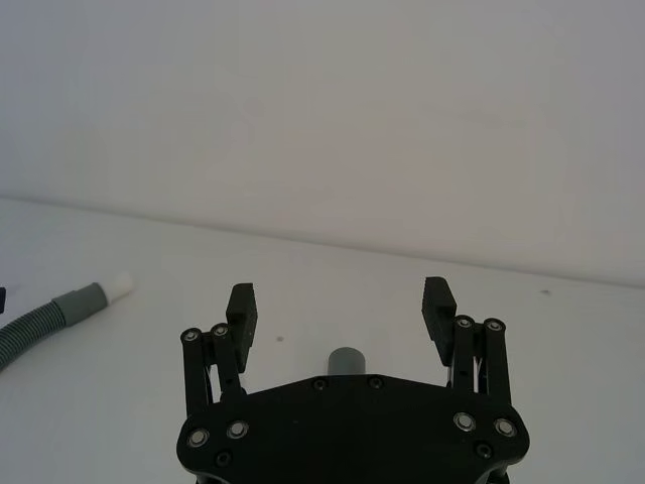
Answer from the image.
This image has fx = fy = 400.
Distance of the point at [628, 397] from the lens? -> It's 29.5 centimeters away.
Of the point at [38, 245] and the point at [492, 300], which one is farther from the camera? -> The point at [38, 245] is the farther one.
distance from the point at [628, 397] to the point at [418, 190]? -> About 25.4 centimeters.
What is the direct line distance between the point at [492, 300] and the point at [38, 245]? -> Approximately 52.1 centimeters.
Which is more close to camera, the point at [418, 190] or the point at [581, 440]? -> It's the point at [581, 440].
